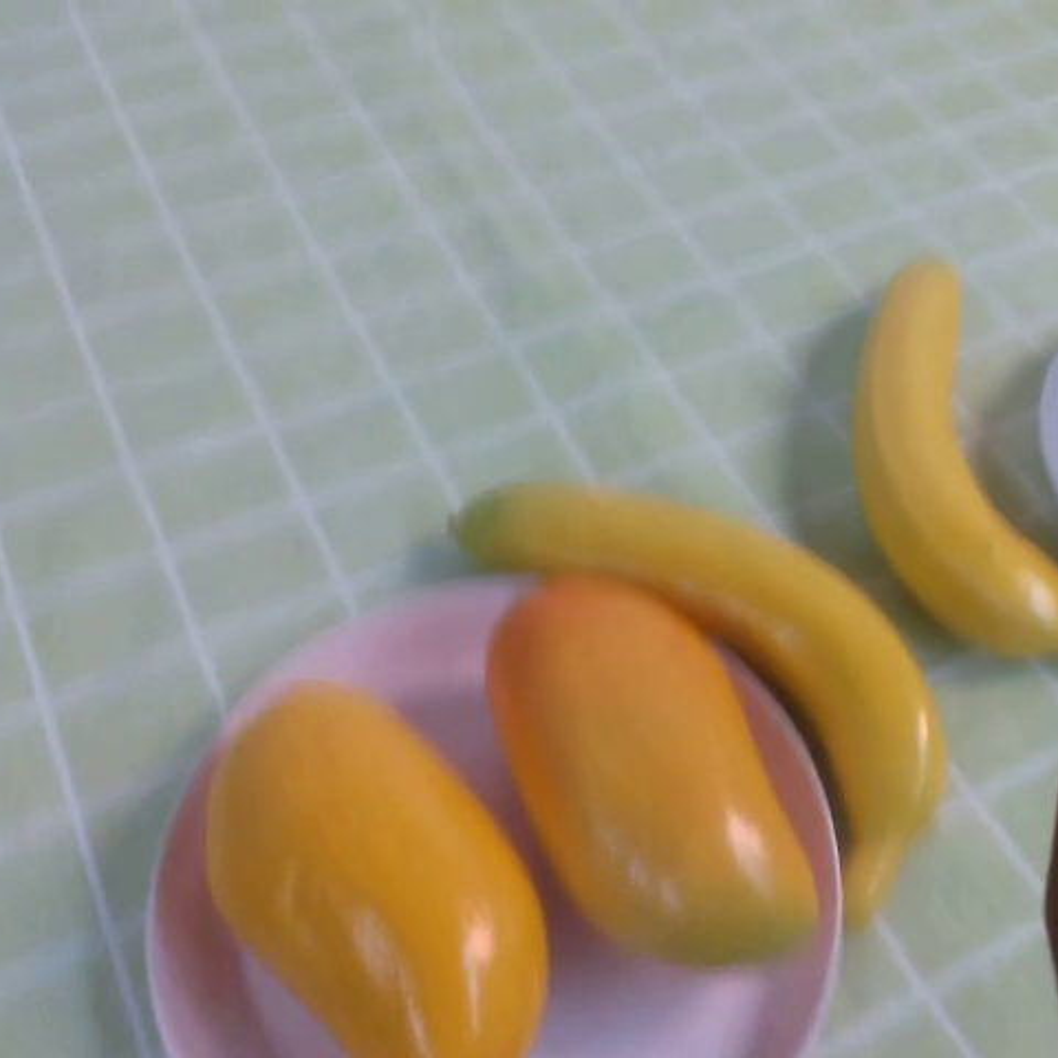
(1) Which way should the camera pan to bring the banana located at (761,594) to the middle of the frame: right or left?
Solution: Right
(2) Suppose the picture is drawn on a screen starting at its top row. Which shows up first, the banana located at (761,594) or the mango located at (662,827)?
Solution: The banana
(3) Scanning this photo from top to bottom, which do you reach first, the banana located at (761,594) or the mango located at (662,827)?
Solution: The banana
